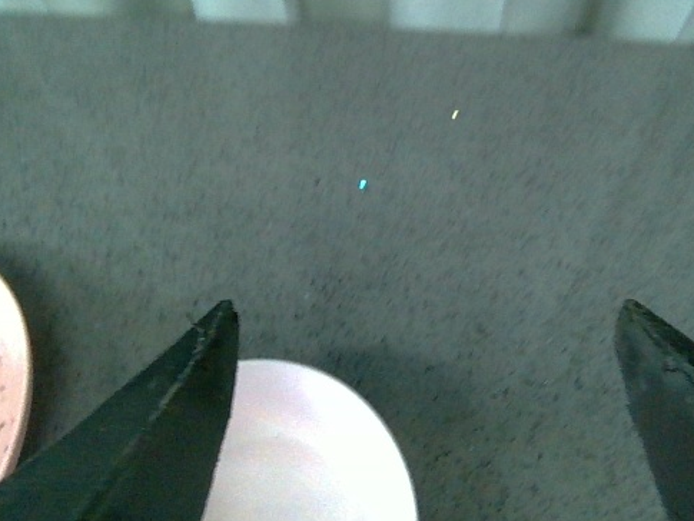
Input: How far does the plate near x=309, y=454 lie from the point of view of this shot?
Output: Approximately 0.248 m
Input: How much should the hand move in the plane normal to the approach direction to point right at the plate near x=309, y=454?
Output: Left 0.039 m and down 0.155 m
